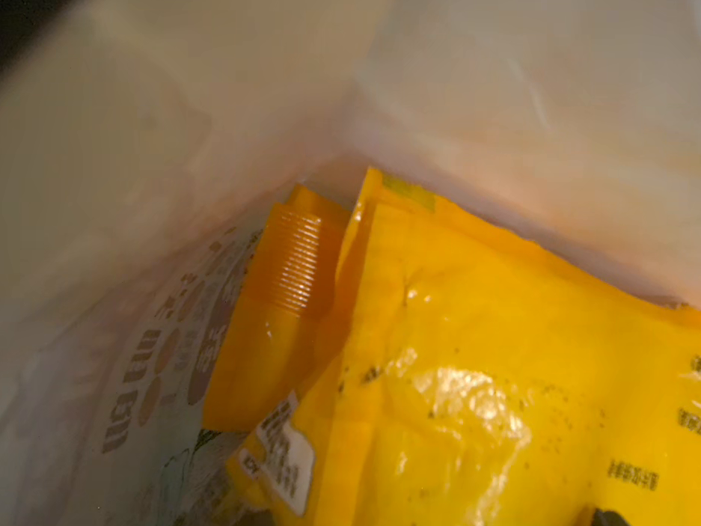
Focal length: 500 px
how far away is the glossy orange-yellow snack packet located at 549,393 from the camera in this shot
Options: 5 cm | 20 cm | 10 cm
10 cm
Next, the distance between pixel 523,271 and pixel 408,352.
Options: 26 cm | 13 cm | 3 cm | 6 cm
3 cm
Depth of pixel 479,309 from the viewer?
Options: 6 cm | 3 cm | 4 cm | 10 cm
10 cm
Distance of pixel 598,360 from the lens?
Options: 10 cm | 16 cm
10 cm
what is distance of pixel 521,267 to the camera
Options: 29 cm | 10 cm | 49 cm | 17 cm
10 cm
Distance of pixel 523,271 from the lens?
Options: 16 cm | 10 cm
10 cm
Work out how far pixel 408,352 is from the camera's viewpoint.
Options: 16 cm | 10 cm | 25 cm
10 cm
